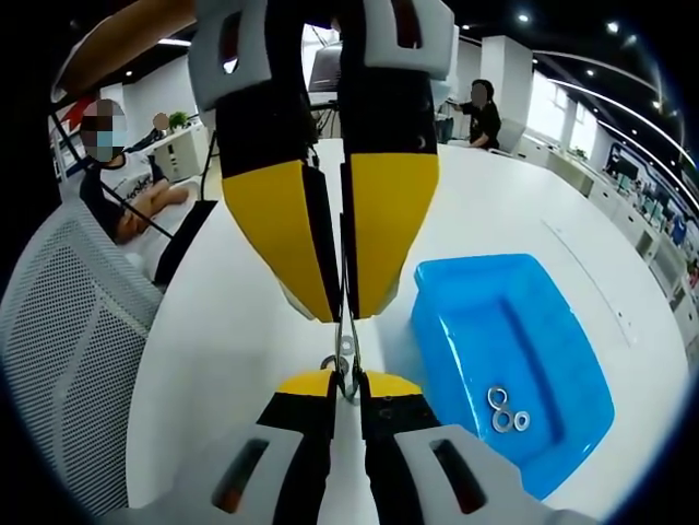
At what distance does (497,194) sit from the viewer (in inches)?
14.81

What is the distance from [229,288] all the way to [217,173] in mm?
3197

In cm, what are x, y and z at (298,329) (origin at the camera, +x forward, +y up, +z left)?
(17.0, -4.8, 4.1)

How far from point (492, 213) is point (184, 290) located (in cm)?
42.8

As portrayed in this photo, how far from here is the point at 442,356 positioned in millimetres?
116

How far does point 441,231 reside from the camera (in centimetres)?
26.9

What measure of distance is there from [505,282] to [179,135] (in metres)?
3.510

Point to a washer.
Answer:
(330, 362)

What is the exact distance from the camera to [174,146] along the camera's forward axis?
2.211 meters

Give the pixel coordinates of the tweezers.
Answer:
[346,329]

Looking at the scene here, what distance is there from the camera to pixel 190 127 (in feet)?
7.188

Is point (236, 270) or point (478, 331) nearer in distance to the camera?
point (478, 331)

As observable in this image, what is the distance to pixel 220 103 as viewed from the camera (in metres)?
0.040

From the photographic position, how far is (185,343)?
0.491 feet

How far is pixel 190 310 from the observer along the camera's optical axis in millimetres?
175

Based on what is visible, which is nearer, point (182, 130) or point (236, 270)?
point (236, 270)

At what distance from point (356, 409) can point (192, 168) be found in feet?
11.901

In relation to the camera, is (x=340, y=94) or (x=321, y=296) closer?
(x=340, y=94)

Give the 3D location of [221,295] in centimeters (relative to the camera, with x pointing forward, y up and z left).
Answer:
(19.0, -2.7, 12.2)
